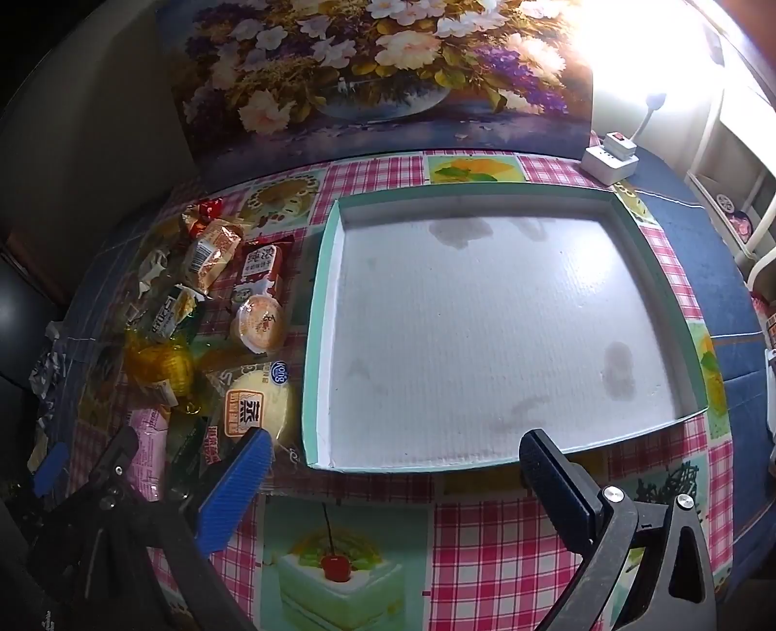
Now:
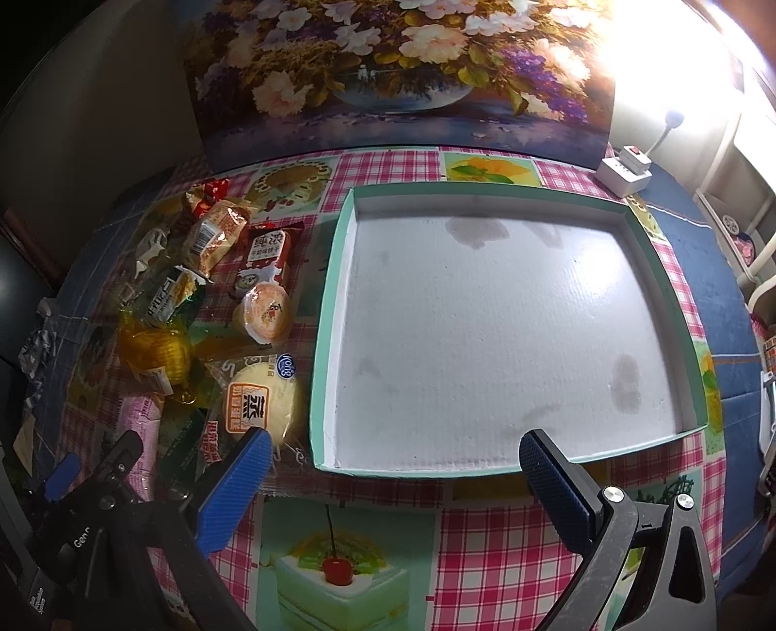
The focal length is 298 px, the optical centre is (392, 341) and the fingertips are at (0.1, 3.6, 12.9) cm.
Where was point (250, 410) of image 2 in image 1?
[246, 415]
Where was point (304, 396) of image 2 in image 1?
[297, 400]
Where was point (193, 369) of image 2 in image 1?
[196, 381]
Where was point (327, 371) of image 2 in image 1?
[318, 374]
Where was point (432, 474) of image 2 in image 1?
[423, 469]
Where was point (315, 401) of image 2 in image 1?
[307, 403]
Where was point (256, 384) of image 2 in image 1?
[252, 390]
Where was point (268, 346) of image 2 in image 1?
[264, 355]
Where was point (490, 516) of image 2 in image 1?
[483, 510]
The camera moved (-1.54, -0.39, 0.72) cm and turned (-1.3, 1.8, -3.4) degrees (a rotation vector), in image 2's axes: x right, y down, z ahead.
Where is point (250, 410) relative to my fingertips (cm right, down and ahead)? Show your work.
Same point in image 1: (246, 415)
Lens distortion: too large to triangulate
Depth by eye ≈ 15.2 cm
Right of the camera ≈ -8.0 cm
Down from the camera ≈ 3.9 cm
From the fingertips = (right, down, depth) - fingertips = (-8.0, 3.9, 15.2) - (0.1, 3.6, 12.9) = (-8.1, 0.3, 2.3) cm
Between the fingers? no
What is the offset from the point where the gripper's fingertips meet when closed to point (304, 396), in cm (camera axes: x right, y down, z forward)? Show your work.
Same point in image 1: (297, 400)
Lens distortion: too large to triangulate
Depth by eye ≈ 17.5 cm
Right of the camera ≈ -5.4 cm
Down from the camera ≈ 3.4 cm
From the fingertips = (right, down, depth) - fingertips = (-5.4, 3.4, 17.5) - (0.1, 3.6, 12.9) = (-5.5, -0.2, 4.6) cm
Between the fingers? no
